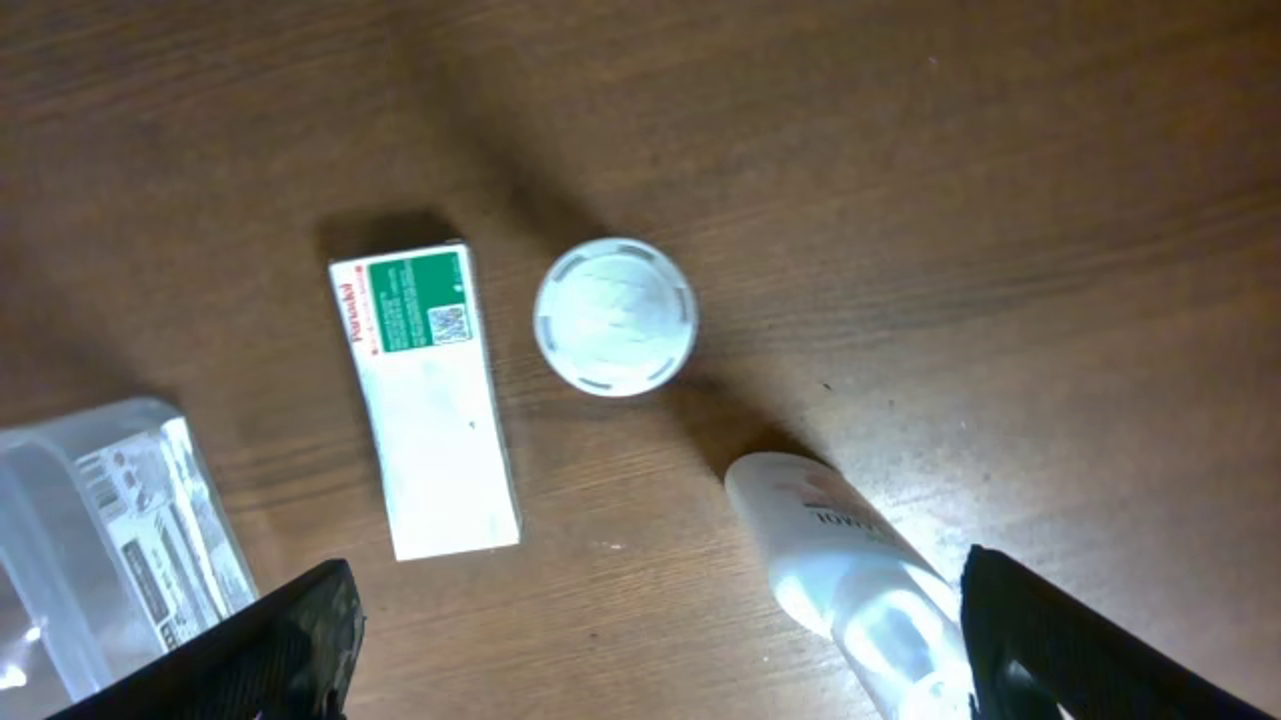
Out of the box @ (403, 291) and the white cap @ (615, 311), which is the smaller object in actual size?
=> The white cap.
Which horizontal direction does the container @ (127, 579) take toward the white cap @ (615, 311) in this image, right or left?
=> Right.
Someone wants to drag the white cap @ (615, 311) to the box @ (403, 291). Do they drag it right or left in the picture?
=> Left.
